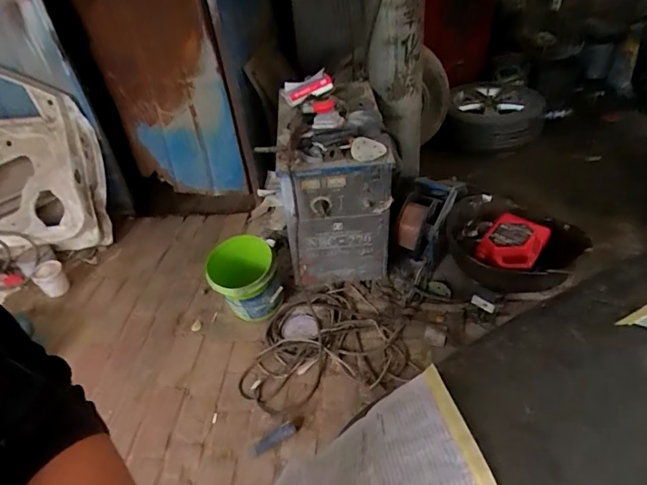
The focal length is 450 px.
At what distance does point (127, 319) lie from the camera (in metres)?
1.881

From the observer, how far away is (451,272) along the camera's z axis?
5.601ft

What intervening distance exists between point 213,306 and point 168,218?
0.645 meters

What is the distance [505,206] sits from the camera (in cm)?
179.5

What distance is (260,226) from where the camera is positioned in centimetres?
227.6

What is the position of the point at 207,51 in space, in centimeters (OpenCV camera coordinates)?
(-53.0, -87.6, 205.5)

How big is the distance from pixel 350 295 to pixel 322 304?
0.113 m

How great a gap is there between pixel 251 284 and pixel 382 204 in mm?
536

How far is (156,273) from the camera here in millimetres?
2093

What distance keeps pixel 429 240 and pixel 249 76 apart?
3.879 feet

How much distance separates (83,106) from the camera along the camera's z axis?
2.127 m

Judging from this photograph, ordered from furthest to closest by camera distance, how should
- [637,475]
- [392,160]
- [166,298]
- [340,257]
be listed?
[166,298]
[340,257]
[392,160]
[637,475]

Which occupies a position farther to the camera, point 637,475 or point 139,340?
point 139,340

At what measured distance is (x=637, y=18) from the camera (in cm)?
181.5

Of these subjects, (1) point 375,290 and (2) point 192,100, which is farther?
(2) point 192,100

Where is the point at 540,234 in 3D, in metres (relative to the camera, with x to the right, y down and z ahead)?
(0.811, -0.031, 1.678)

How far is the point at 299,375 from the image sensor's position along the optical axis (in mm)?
1552

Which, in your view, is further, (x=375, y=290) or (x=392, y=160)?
(x=375, y=290)

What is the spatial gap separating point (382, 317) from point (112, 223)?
1461 mm

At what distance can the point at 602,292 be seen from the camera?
0.520 meters

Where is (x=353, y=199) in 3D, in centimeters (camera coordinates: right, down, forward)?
(10.2, -14.5, 150.8)

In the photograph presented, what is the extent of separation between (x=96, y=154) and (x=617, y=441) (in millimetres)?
2365

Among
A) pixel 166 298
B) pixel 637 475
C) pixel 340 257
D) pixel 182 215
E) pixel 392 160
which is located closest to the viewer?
pixel 637 475
